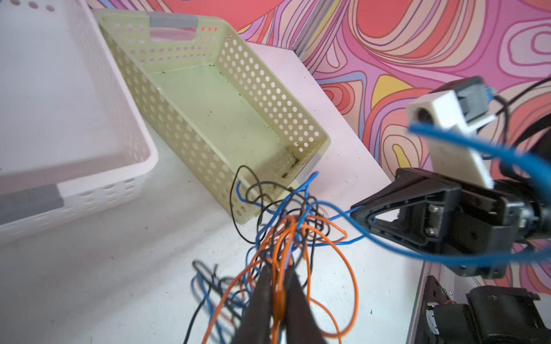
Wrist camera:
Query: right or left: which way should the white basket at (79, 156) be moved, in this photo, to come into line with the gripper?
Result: right
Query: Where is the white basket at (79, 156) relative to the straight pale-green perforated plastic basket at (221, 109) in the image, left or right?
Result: left
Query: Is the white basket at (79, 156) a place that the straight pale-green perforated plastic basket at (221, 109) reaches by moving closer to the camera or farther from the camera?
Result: closer
